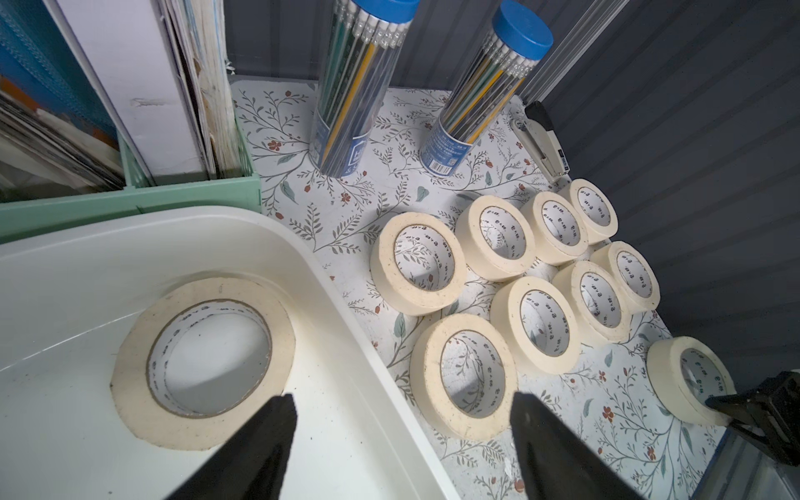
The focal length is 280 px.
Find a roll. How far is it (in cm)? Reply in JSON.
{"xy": [462, 360], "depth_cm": 33.1}
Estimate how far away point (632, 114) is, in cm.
54.1
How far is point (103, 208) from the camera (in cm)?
19.1
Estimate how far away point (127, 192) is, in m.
0.191
